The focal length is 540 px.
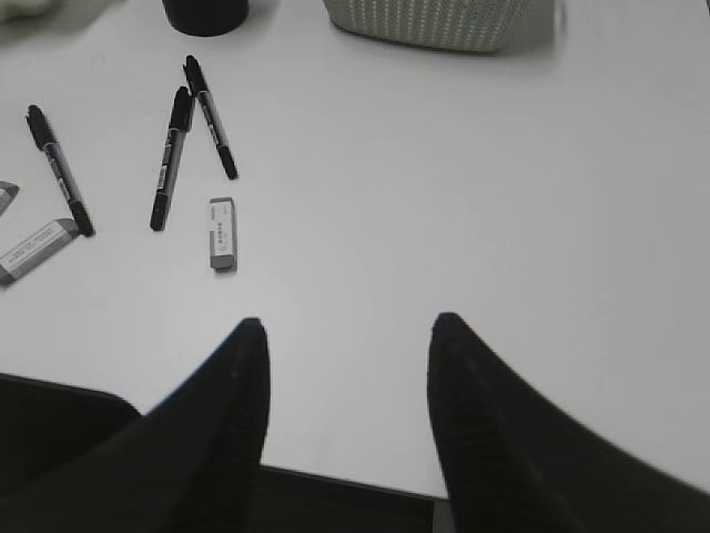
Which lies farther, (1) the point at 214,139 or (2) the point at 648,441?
(1) the point at 214,139

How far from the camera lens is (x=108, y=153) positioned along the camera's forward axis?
410mm

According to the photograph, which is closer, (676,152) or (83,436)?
(83,436)

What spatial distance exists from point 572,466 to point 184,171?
379mm

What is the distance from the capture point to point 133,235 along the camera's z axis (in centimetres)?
37.4

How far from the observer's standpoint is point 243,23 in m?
0.491

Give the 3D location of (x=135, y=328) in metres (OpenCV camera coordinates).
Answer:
(-0.137, 0.051, 0.340)

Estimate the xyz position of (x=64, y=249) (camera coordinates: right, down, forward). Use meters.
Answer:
(-0.196, 0.002, 0.368)

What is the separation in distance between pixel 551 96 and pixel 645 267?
0.164 meters

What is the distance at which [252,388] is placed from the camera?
101 mm

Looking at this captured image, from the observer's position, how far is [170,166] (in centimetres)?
40.1

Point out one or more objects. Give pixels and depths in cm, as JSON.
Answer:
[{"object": "basket", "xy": [427, 19], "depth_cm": 45.0}]

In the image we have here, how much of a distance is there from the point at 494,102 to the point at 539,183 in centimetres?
8.6

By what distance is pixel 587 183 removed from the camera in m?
0.406

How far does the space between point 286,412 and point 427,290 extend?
0.385 ft

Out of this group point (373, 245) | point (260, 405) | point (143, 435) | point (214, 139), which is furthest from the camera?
point (214, 139)

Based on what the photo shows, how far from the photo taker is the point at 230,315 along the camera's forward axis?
0.345 m

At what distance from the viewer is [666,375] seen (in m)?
0.331
